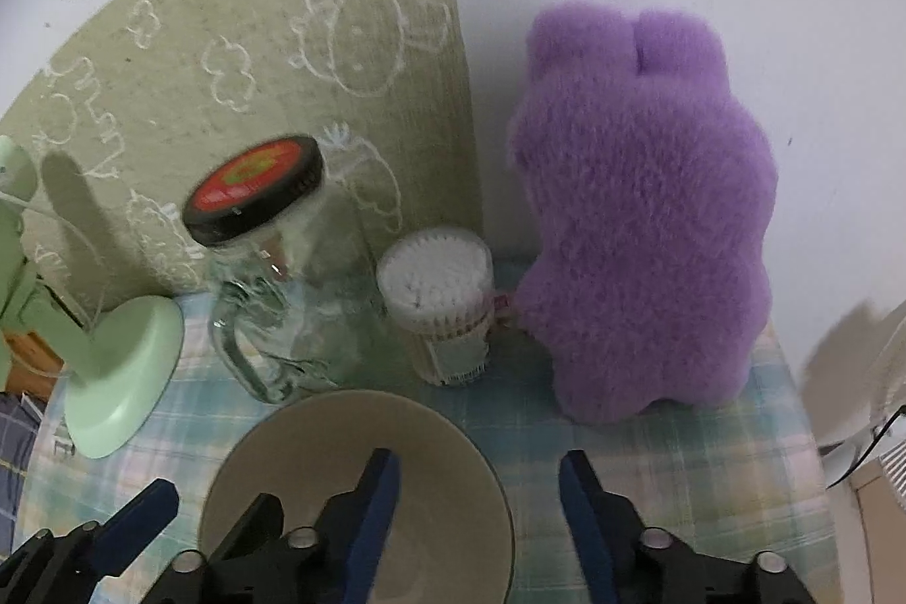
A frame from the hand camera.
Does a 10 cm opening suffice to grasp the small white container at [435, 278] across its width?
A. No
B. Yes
B.
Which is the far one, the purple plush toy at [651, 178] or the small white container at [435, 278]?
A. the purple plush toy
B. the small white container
B.
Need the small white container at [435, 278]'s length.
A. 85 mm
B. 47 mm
A.
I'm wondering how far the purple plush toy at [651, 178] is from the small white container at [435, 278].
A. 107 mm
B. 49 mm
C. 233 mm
A.
